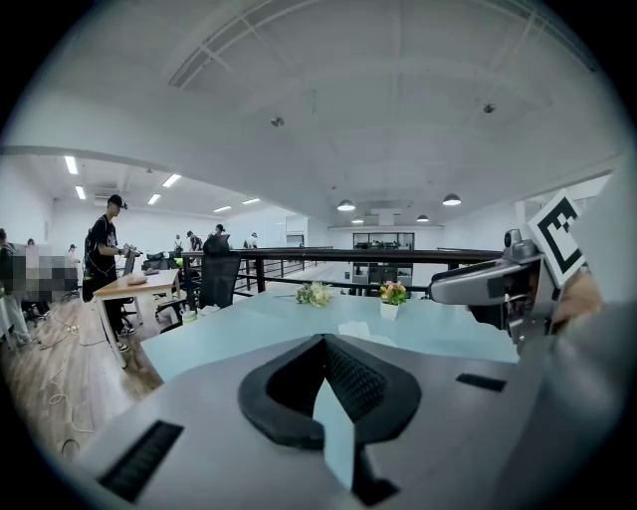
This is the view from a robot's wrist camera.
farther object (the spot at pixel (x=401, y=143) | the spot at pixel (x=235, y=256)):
the spot at pixel (x=401, y=143)
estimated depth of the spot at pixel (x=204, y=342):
0.36 metres
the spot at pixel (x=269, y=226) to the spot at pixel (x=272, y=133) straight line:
2.96 metres
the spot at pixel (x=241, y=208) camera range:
4.95 metres
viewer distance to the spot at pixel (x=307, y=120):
2.25 metres
